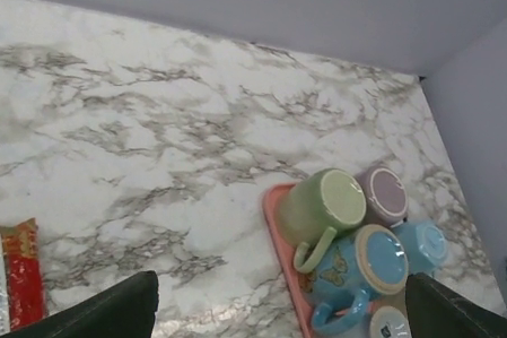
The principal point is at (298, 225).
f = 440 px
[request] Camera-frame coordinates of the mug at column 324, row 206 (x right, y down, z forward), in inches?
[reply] (1.2, -0.9, 20.2)
